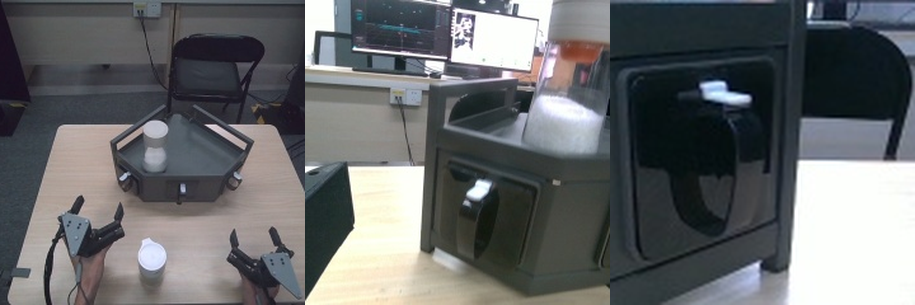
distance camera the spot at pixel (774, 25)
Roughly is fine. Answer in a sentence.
It's 0.22 metres away.
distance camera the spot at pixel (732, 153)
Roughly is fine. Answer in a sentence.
It's 0.18 metres away.
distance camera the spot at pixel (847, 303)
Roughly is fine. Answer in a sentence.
It's 0.23 metres away.
